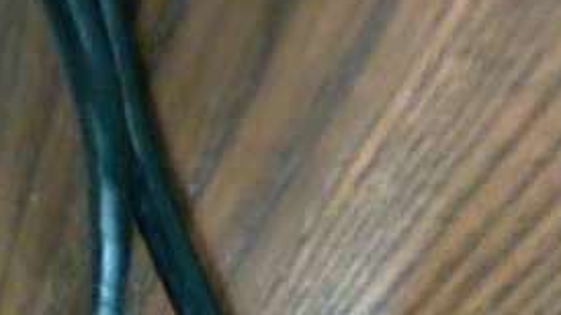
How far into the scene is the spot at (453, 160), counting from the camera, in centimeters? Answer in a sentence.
The spot at (453, 160) appears at a camera distance of 6.7 cm.
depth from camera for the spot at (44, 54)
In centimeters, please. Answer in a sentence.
The camera's distance to the spot at (44, 54) comes out to 7.7 cm.
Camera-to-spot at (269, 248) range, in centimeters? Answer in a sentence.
The spot at (269, 248) appears at a camera distance of 7.9 cm.
